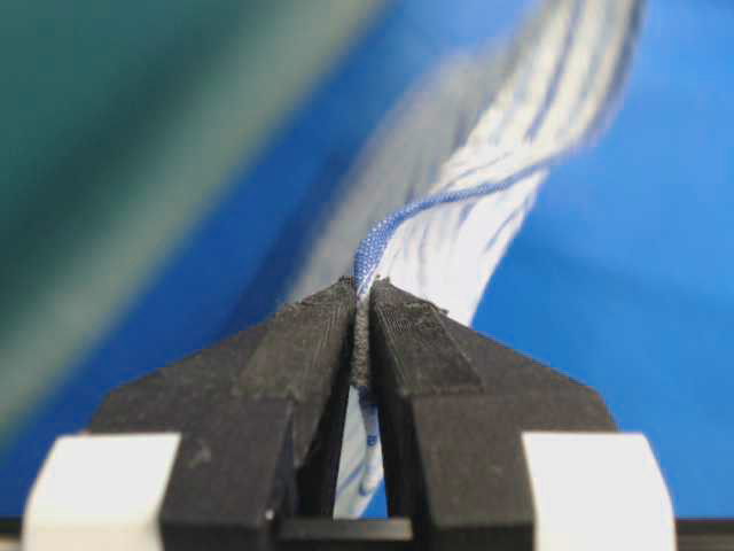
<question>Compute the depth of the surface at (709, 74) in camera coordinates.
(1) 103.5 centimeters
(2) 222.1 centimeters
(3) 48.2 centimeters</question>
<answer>3</answer>
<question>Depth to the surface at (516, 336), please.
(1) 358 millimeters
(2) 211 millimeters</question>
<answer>1</answer>
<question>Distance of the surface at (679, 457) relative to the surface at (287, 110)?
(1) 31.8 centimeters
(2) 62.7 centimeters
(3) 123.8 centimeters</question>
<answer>1</answer>
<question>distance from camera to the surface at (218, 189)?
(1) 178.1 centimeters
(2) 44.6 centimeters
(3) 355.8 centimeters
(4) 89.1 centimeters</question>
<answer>2</answer>
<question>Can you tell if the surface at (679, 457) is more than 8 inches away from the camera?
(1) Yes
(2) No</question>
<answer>1</answer>
